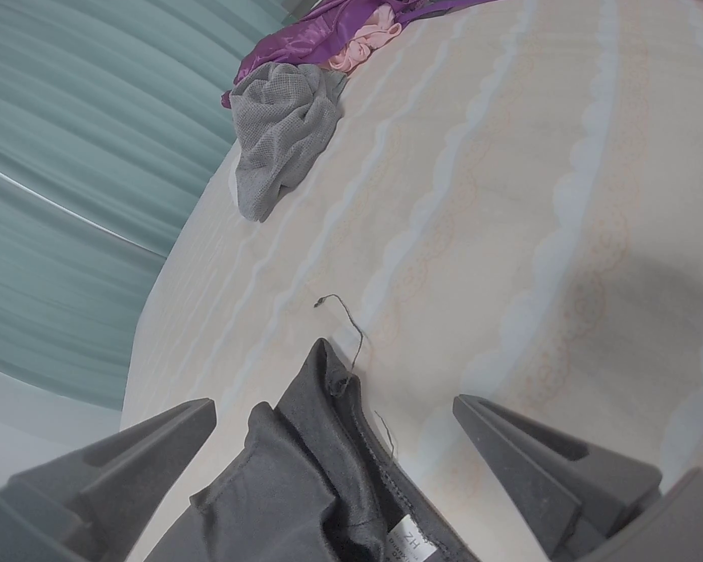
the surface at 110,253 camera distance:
115 cm.
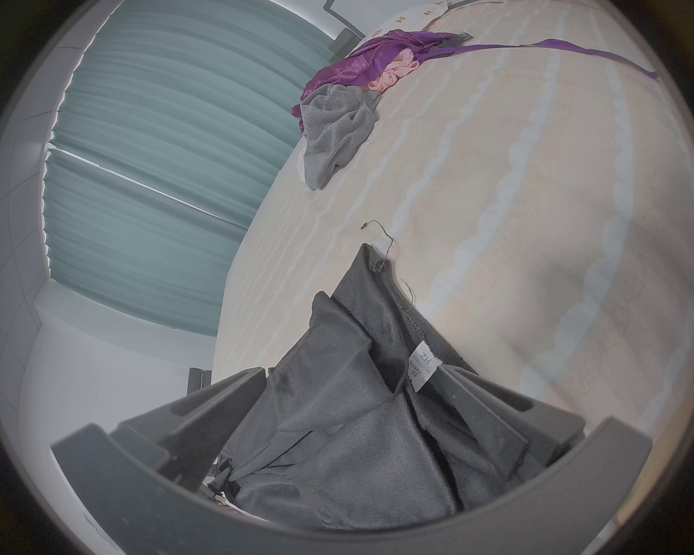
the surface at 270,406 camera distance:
20 cm.
